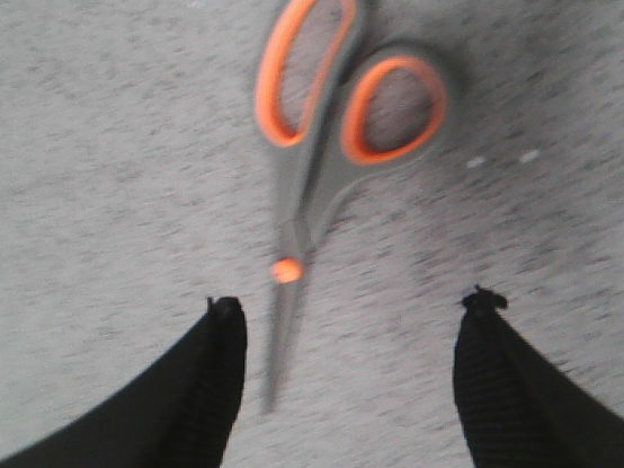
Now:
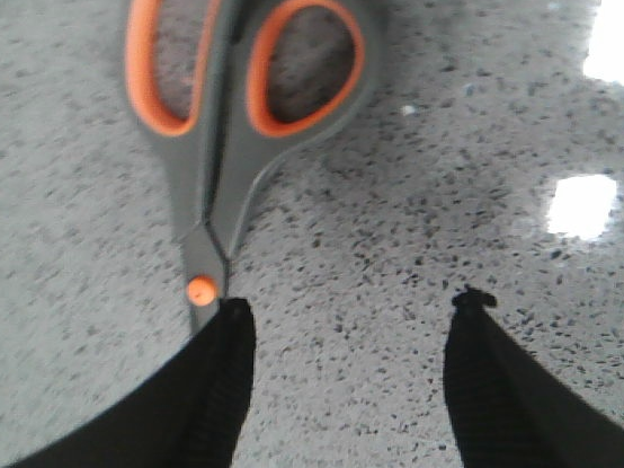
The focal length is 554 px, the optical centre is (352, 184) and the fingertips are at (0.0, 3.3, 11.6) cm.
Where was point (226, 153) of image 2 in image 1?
[320, 167]
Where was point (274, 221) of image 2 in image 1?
[351, 228]
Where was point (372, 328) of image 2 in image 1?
[421, 336]
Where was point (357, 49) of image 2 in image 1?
[436, 106]
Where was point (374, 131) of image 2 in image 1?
[443, 174]
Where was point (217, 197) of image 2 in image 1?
[311, 200]
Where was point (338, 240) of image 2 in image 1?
[403, 256]
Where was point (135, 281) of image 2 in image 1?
[238, 250]
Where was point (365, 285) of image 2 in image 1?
[420, 299]
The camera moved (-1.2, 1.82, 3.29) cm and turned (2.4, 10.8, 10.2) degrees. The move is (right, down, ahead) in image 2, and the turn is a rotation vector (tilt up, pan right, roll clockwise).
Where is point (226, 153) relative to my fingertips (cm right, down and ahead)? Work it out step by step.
Match in image 1: (320, 167)
Lens distortion: small
With the camera's turn undone = (320, 167) rotated by (-2.4, -10.8, -10.2) degrees = (213, 206)
Parallax in y = 206 − 153 = 53 px
Pixels from centre = 206 − 184 = 22 px
Depth = (focal length × move down − pixels from centre × move ahead) ÷ parallax = (554 × 1.82 − 22 × 3.29) ÷ 53 = (1008.28 − 72.38) ÷ 53 = 935.9 ÷ 53 = 17.7 cm
Right of the camera = (x − centre x) × depth ÷ focal length = (226 − 352) × 17.7 ÷ 554 = -4.0 cm
Down from the camera = (y − centre y) × depth ÷ focal length = (153 − 184) × 17.7 ÷ 554 = -1.0 cm
From the fingertips = (right, down, depth) − fingertips = (-4.0, -1.0, 17.7) − (0.0, 3.3, 11.6) = (-4.0, -4.3, 6.1) cm
If I closed now, would that point be between the fingertips? no
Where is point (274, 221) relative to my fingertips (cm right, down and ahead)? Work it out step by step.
Match in image 1: (351, 228)
Lens distortion: small
With the camera's turn undone = (351, 228) rotated by (-2.4, -10.8, -10.2) degrees = (256, 261)
Parallax in y = 261 − 221 = 40 px
Pixels from centre = 261 − 184 = 77 px
Depth = (focal length × move down − pixels from centre × move ahead) ÷ parallax = (554 × 1.82 − 77 × 3.29) ÷ 40 = (1008.28 − 253.33) ÷ 40 = 754.95 ÷ 40 = 18.9 cm
Right of the camera = (x − centre x) × depth ÷ focal length = (274 − 352) × 18.9 ÷ 554 = -2.7 cm
Down from the camera = (y − centre y) × depth ÷ focal length = (221 − 184) × 18.9 ÷ 554 = 1.3 cm
From the fingertips = (right, down, depth) − fingertips = (-2.7, 1.3, 18.9) − (0.0, 3.3, 11.6) = (-2.7, -2.0, 7.3) cm
If I closed now, would that point be between the fingertips? no
